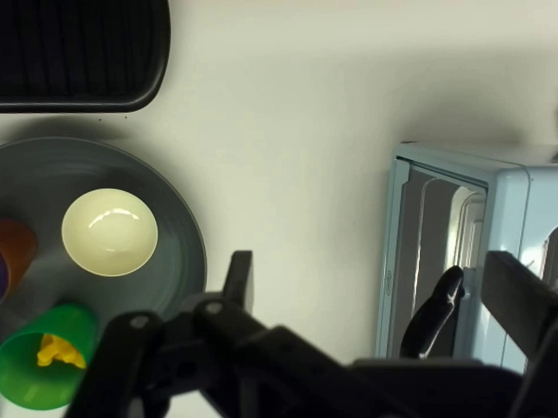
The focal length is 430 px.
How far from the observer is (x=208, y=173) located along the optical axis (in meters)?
0.429

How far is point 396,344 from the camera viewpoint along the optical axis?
0.430 meters

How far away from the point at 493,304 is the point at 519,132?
0.378 metres

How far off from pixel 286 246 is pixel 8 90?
300mm

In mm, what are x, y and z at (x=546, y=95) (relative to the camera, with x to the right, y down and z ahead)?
(286, -122, 453)

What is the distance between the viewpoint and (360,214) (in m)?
0.458

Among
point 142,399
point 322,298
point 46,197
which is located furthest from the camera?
point 322,298

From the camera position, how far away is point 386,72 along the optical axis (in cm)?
42.7

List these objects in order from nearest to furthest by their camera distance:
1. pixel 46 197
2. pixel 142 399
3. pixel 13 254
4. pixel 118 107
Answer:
pixel 142 399
pixel 13 254
pixel 118 107
pixel 46 197

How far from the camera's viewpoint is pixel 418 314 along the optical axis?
0.286m

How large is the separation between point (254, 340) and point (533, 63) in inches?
18.83

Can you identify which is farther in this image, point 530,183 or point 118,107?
point 118,107

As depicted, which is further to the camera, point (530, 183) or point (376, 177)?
point (376, 177)

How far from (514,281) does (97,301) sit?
40.4cm

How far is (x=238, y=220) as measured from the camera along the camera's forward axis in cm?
44.4

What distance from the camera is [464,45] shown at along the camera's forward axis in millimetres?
431

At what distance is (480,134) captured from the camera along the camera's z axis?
455 millimetres

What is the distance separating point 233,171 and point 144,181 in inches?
3.39

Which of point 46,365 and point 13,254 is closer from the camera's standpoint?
point 13,254

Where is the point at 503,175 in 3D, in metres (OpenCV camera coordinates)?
(0.133, -0.020, 0.251)

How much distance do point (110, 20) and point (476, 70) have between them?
359mm

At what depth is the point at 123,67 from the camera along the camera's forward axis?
0.395m

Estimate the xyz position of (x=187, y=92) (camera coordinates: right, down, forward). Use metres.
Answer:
(-0.087, -0.112, 0.409)
